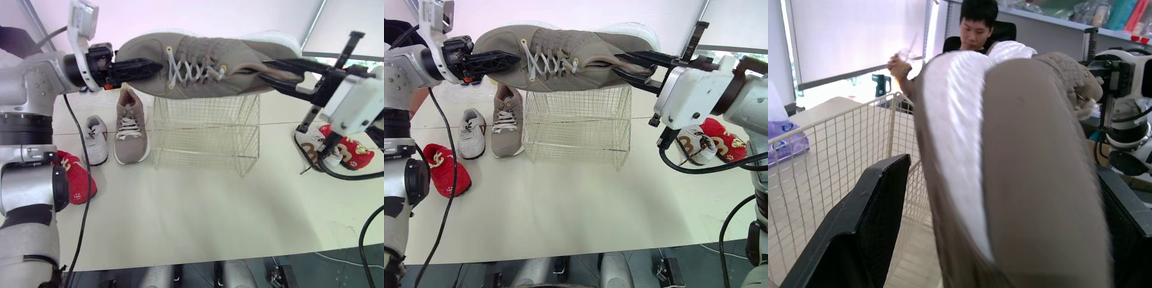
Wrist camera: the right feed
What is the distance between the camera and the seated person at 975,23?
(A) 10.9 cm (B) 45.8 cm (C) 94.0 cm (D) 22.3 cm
C
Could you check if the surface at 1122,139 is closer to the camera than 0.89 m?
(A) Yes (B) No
A
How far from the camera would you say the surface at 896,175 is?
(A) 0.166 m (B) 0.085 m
B
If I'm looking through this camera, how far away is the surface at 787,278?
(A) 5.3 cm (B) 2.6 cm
A
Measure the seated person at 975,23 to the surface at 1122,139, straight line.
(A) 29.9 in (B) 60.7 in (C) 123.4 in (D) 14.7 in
A
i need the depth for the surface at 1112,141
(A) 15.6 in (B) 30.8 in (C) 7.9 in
A
